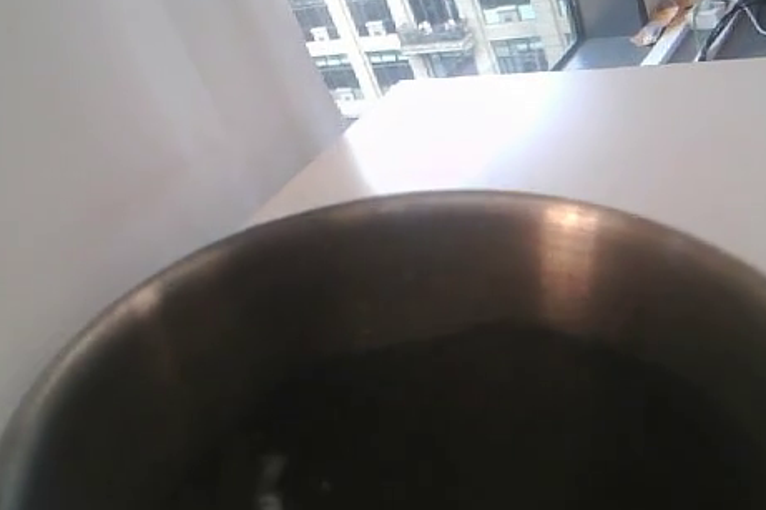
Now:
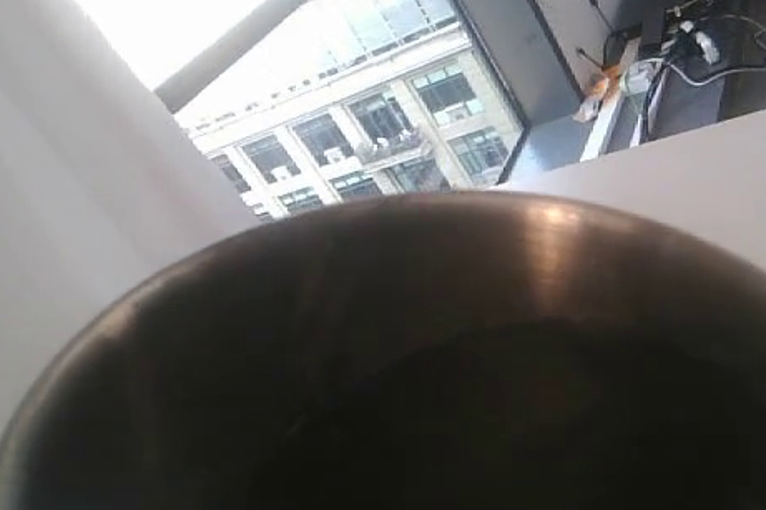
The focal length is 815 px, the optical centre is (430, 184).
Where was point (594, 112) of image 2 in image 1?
[653, 38]
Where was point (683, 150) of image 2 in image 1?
[761, 75]
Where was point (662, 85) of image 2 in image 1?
[730, 26]
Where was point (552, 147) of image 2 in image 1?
[602, 63]
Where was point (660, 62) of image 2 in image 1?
[734, 2]
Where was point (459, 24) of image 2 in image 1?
out of view
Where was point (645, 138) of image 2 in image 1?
hidden
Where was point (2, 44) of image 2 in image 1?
out of view
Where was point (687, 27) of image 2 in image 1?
out of view
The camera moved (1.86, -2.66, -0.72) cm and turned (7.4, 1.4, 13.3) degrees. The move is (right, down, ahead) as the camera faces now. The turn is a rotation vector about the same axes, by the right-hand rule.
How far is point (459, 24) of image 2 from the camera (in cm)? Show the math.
In image 1: out of view, so can't triangulate
Depth ≈ 232.1 cm
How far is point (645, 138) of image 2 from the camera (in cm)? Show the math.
In image 1: hidden, so can't triangulate
Depth ≈ 202.1 cm
